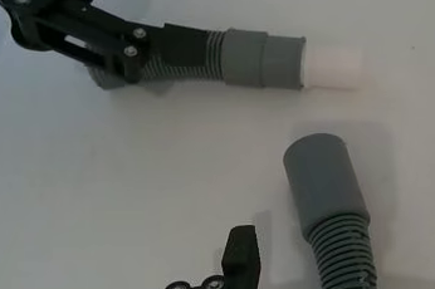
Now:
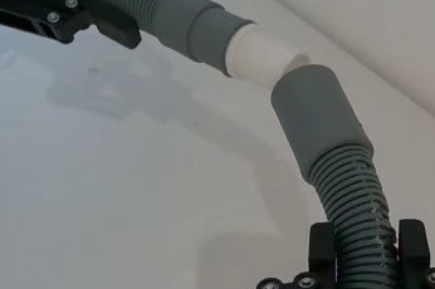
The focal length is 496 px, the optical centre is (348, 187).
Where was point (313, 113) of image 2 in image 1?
moved
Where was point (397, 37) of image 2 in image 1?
out of view
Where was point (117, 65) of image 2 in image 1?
out of view
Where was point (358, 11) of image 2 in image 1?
out of view
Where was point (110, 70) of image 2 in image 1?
out of view
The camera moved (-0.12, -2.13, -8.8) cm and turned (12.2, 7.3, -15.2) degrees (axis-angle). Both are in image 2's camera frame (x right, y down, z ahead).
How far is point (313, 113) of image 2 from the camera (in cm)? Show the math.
Same point in image 1: it moved, so can't triangulate
Estimated depth ≈ 18.1 cm
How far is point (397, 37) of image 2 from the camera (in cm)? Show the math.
Same point in image 1: out of view, so can't triangulate
Estimated depth ≈ 44.3 cm
